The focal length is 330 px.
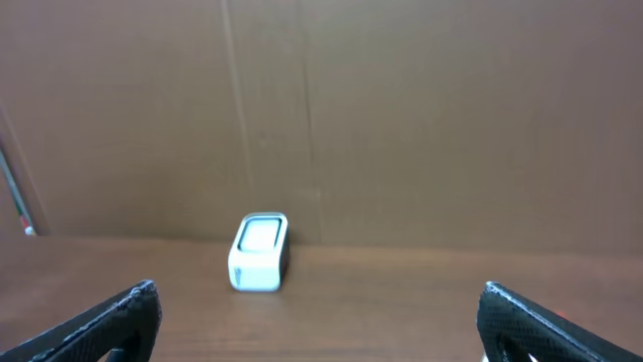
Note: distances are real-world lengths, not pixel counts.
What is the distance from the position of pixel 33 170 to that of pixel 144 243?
1.253ft

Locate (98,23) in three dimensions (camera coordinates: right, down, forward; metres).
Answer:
(-0.449, -0.318, 0.659)

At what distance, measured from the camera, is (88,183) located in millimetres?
812

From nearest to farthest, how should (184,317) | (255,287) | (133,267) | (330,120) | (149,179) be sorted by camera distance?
(184,317) → (255,287) → (330,120) → (133,267) → (149,179)

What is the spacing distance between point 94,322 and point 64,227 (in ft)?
3.446

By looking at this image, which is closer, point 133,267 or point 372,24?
point 372,24

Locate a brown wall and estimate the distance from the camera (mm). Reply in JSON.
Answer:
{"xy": [403, 101], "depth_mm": 570}

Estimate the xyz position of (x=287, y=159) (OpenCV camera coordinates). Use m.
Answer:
(-0.062, -0.040, 0.659)

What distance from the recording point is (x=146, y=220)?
2.640ft

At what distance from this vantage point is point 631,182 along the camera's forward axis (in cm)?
52.9

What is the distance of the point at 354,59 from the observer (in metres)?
0.567

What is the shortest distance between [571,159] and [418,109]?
10.40 inches

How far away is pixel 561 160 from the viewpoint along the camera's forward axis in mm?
542

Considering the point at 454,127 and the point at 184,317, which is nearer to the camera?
the point at 184,317

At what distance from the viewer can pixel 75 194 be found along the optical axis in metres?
0.837

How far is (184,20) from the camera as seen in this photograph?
61.4cm

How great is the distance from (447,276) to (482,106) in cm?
29.1

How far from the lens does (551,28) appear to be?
1.588 ft

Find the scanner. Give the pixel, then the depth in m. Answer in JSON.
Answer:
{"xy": [259, 250], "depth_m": 0.562}
